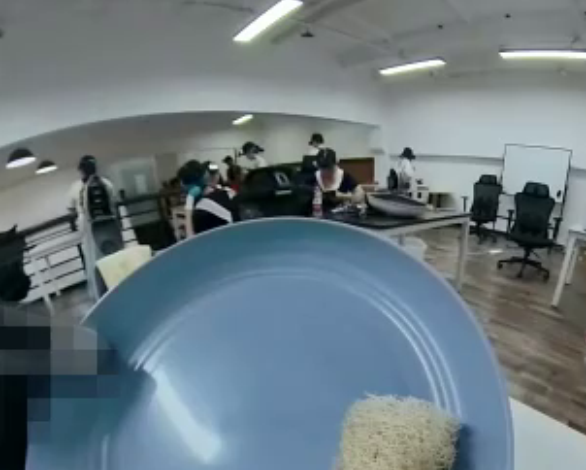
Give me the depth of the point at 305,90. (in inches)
225 in
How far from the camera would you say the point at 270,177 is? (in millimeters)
1625 mm
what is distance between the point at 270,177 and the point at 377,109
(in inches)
237 in
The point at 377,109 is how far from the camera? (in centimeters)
671 cm
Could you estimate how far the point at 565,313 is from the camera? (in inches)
71 in
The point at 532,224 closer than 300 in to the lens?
yes
